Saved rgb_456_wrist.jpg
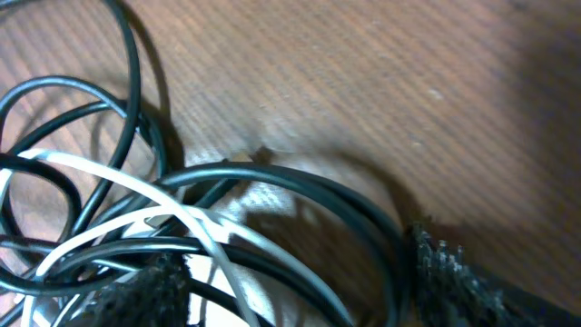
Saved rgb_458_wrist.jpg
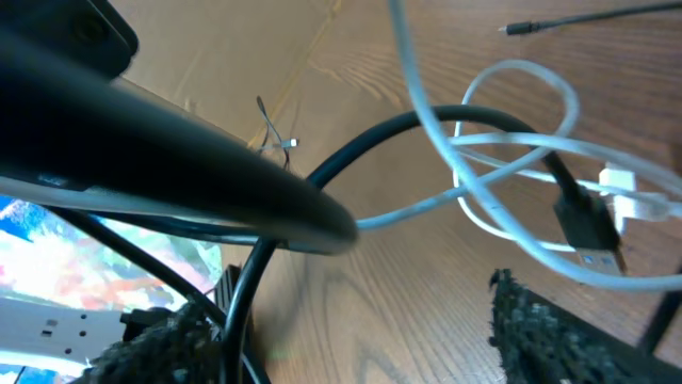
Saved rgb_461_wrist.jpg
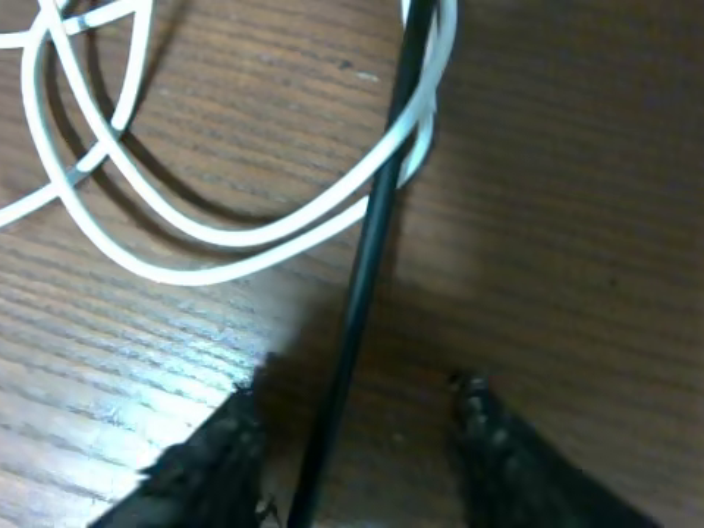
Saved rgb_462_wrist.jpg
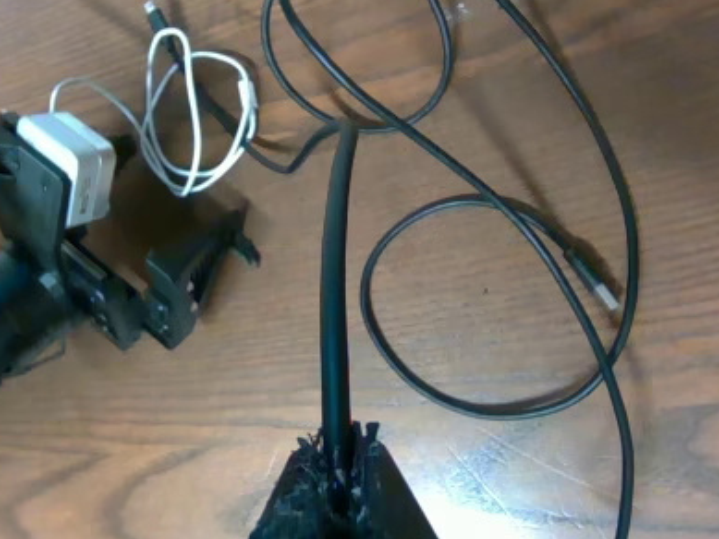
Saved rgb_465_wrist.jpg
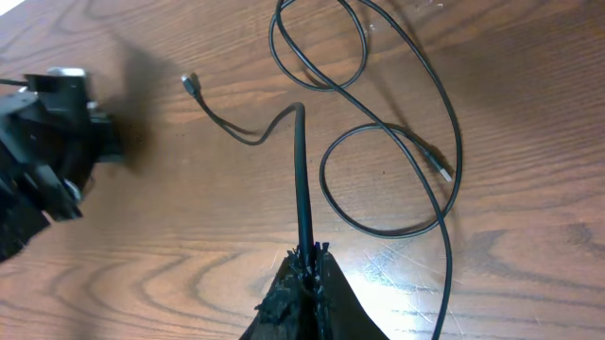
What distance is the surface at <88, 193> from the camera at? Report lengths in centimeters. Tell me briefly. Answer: About 48.9 centimetres.
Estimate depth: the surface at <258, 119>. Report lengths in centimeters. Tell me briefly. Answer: I'd say 37.7 centimetres.
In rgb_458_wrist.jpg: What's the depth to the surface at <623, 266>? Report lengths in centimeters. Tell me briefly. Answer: Estimated at 19.4 centimetres.
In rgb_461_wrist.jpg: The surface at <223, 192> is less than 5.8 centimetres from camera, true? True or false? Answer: false
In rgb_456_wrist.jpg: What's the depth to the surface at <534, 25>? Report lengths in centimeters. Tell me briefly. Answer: Depth: 9.1 centimetres.
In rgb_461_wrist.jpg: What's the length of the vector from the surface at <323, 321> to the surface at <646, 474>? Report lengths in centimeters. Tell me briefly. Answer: Approximately 7.3 centimetres.
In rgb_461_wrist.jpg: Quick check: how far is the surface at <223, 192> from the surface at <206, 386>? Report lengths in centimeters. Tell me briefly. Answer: I'd say 4.2 centimetres.
